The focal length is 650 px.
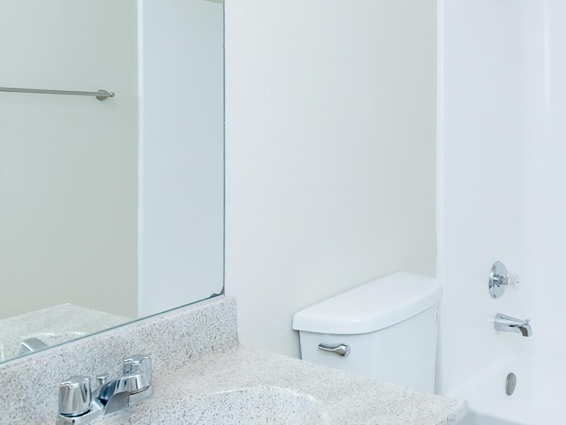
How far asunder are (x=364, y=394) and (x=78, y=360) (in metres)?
0.47

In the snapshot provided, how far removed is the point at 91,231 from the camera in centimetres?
126

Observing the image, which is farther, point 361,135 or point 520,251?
point 520,251

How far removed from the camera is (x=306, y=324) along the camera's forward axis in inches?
61.2

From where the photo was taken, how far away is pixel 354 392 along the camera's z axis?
1.14 metres

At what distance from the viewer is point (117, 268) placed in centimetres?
129

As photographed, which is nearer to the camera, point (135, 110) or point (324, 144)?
point (135, 110)

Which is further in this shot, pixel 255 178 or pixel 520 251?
pixel 520 251

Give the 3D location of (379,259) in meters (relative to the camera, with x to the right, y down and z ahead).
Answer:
(0.28, 0.13, 1.85)

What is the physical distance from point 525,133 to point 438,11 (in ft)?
2.55

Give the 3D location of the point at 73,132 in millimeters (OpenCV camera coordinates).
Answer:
(-344, -143, 1208)

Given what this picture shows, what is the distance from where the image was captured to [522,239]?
8.25 feet

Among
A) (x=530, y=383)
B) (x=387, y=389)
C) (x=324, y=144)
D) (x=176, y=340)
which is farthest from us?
(x=530, y=383)

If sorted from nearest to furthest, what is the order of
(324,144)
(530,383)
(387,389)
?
(387,389) → (324,144) → (530,383)

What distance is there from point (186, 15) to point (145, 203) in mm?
373

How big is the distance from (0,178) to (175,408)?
45 cm

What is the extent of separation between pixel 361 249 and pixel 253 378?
0.63 metres

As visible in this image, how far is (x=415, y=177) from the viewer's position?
1.97m

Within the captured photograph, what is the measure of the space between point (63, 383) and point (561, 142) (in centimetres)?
203

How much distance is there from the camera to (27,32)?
1123mm

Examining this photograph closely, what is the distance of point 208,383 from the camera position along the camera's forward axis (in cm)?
125

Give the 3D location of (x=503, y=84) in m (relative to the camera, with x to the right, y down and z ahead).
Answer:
(0.84, -0.49, 2.35)

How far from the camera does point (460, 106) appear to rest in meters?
2.12
